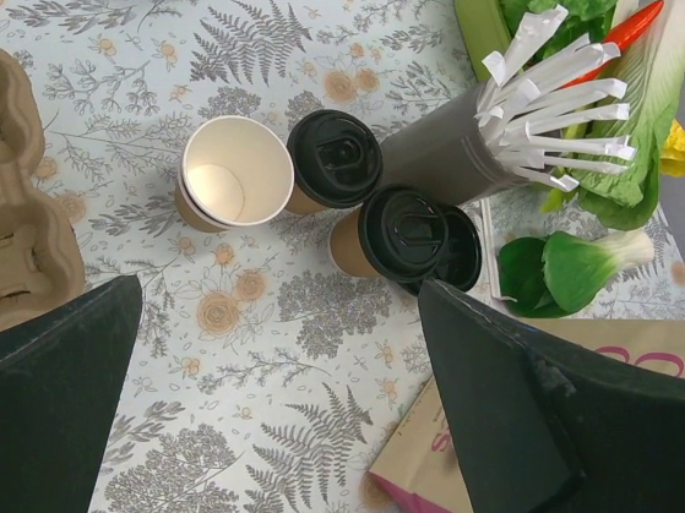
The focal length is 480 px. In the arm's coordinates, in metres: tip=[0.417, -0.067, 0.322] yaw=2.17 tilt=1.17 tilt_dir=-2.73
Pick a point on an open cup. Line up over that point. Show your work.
Open cup: pixel (234, 172)
Going straight down, the gripper lands at: (145, 330)
Error right in the image ≈ 0.066 m
Error up in the image ≈ 0.146 m
Image right, in the arm's axes = (cos(yaw), sin(yaw)) = (cos(2.17), sin(2.17)) = (-0.564, 0.826)
Image up, in the arm's axes = (-sin(yaw), cos(yaw)) = (-0.826, -0.564)
Move = error right × image right + error up × image up = 0.066 × (-0.564, 0.826) + 0.146 × (-0.826, -0.564) = (-0.158, -0.028) m
New position = tip + move = (0.417, -0.067) + (-0.158, -0.028) = (0.259, -0.095) m
Length of the move = √((-0.158)² + (-0.028)²) = 0.160 m
Lined up already (within 0.02 m)? 0.160 ≥ 0.02, so no
